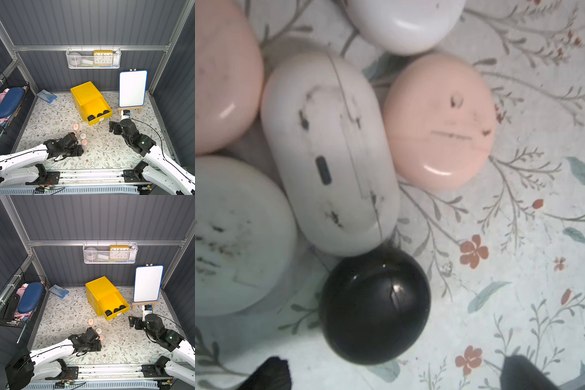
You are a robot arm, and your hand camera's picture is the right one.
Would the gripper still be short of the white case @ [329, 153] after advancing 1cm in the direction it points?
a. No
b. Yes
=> b
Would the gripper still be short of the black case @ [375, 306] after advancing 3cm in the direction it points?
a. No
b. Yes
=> a
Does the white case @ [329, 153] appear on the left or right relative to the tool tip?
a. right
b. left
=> b
